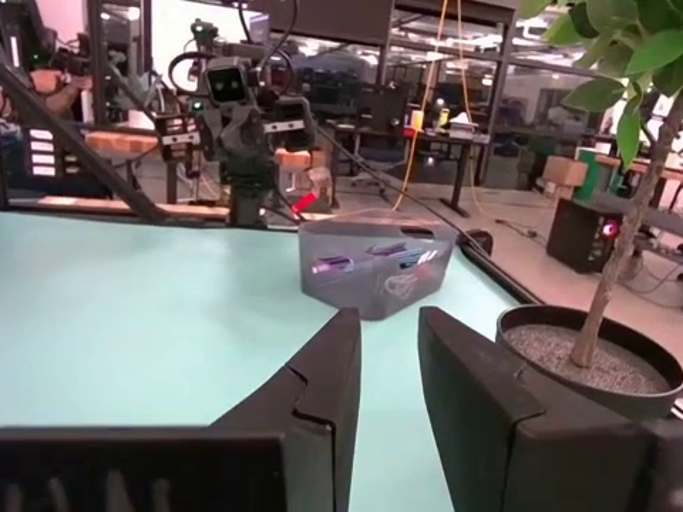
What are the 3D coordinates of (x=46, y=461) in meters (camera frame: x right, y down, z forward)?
(-0.022, 0.015, 0.034)

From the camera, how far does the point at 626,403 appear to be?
0.254 m

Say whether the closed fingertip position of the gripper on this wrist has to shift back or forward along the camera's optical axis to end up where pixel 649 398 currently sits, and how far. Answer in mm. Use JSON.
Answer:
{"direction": "forward", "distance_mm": 144}

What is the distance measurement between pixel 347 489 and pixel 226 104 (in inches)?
21.00

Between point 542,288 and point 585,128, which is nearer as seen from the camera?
point 542,288

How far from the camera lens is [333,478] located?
0.059 meters

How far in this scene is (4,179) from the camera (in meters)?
0.667

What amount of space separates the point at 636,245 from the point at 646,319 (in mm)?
1015

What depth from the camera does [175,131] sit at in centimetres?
56.7

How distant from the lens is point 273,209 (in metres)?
0.763

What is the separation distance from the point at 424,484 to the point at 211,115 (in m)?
0.448

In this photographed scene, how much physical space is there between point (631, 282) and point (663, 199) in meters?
0.801

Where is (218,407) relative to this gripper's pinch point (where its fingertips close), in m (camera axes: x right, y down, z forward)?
(-0.107, 0.098, 0.246)

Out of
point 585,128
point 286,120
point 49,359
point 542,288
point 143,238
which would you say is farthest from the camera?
point 585,128

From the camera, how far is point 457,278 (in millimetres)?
670

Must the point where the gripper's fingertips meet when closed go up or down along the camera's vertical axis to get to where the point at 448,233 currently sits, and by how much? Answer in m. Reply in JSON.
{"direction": "up", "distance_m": 0.048}

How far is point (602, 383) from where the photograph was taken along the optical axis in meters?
0.285

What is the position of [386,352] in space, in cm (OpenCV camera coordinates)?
(4.5, 9.5, 45.8)

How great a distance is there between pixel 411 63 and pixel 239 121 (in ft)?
14.433

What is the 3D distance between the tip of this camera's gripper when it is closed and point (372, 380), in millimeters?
315

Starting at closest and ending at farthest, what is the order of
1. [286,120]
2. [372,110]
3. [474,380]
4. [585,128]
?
[474,380] < [286,120] < [372,110] < [585,128]

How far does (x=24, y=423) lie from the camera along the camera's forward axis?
0.320 m

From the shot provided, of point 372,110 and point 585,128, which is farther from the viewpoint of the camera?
point 585,128

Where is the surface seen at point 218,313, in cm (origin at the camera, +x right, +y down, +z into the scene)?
(-13.1, 6.1, 49.7)

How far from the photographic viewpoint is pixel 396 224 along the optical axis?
2.179 ft

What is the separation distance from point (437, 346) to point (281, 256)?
1.925 ft

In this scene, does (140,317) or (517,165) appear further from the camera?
(517,165)
